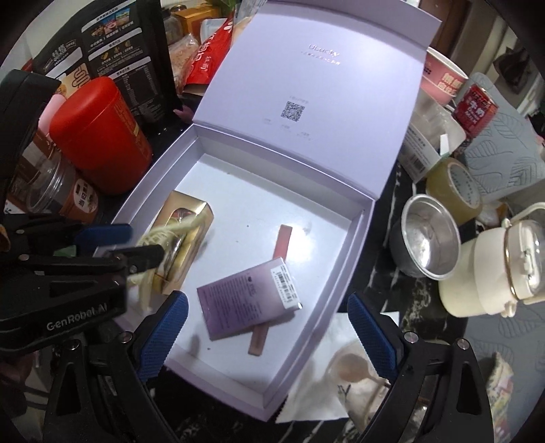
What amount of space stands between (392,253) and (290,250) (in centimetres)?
11.9

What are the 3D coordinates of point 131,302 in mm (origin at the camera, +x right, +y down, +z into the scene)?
(-156, 80, 193)

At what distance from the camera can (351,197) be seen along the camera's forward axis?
19.6 cm

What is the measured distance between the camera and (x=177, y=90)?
0.236 metres

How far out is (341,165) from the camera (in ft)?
0.594

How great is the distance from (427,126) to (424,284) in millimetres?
215

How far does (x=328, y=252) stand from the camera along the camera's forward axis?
21.8cm

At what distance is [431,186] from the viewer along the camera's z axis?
24.6cm

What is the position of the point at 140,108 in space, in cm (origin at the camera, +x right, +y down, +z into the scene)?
(-18.4, -17.9, 22.2)

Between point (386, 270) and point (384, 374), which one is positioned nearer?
point (384, 374)

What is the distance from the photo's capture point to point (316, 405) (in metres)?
0.160

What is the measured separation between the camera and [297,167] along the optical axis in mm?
202

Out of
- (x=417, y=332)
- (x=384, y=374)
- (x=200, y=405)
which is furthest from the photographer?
(x=417, y=332)

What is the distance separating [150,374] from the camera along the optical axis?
60mm

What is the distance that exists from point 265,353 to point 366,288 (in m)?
0.127

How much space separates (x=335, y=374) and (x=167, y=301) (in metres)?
0.169

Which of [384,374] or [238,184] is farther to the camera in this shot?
[238,184]

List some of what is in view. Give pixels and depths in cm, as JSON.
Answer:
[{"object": "metal cup", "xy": [427, 239], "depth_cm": 21.3}, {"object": "red canister", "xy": [102, 136], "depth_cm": 15.8}, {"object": "gold box", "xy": [186, 222], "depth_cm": 18.8}, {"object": "pink stick", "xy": [281, 242], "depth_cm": 21.3}, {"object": "open lilac gift box", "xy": [354, 239], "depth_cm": 18.9}, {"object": "purple carton", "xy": [249, 300], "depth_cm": 17.5}]
